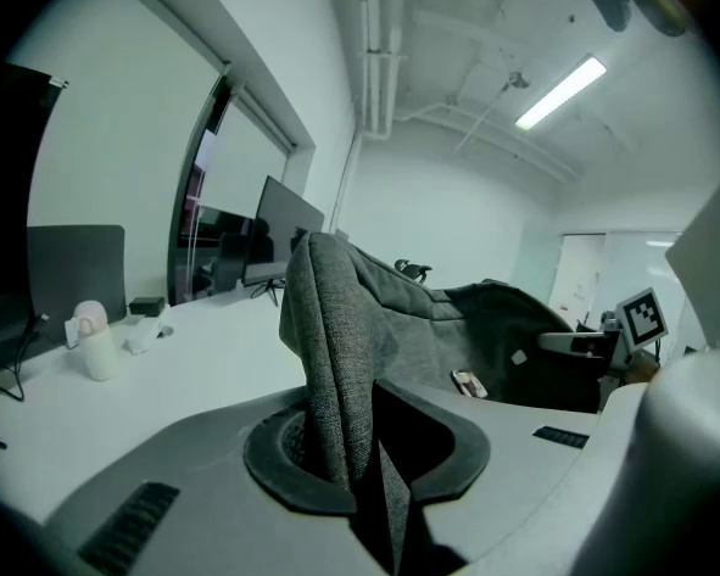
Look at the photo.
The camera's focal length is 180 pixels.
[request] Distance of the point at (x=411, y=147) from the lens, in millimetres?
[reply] about 2350 mm
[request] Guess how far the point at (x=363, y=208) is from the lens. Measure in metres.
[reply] about 2.582 m
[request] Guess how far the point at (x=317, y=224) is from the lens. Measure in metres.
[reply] about 1.016 m
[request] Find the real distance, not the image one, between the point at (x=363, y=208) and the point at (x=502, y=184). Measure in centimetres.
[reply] about 232.6 cm
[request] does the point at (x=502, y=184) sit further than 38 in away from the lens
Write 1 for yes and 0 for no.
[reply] 1
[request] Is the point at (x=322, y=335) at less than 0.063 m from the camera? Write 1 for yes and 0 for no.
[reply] 0
